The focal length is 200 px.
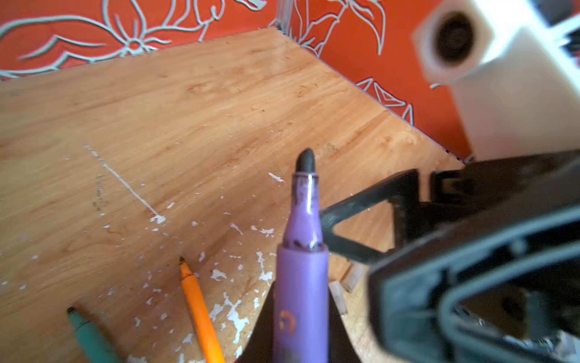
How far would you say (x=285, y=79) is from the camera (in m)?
0.516

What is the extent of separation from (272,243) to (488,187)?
244mm

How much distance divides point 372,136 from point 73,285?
519 mm

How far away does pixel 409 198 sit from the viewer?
0.422 ft

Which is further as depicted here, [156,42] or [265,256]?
[156,42]

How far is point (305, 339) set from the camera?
5.1 cm

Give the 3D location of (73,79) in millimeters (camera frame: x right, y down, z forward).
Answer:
(-405, -162, 371)

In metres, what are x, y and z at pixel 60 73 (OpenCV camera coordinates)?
(-0.430, -0.173, 0.372)

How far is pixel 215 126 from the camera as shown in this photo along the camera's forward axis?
0.383 meters

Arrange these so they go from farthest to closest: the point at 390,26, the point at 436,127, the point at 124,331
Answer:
the point at 436,127 → the point at 390,26 → the point at 124,331

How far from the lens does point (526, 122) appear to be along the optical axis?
3.49 inches

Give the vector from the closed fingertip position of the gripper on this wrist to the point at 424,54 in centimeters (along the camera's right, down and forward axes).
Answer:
(6.8, -10.9, 1.1)

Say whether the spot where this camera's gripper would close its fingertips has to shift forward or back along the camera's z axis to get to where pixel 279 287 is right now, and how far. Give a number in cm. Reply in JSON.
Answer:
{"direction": "back", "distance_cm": 3.9}

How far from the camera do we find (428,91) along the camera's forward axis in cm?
53.7

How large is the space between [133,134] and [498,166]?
43.7 cm

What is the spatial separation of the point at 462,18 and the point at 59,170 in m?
0.444

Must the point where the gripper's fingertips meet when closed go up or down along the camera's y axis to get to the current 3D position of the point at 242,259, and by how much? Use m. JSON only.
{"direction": "down", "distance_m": 0.054}

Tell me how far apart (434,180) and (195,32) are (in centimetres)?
64.5

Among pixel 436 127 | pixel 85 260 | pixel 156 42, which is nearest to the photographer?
pixel 85 260

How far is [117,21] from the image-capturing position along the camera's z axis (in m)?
0.419

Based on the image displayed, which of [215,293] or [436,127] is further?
[436,127]

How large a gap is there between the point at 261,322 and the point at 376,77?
67.5 centimetres

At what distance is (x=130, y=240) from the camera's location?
0.253 metres

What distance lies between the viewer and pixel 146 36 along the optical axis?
0.469 m

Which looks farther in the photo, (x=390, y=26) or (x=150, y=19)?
(x=390, y=26)

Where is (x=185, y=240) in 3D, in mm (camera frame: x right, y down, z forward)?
(-144, 80, 266)

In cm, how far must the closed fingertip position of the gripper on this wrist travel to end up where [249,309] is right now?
18.3
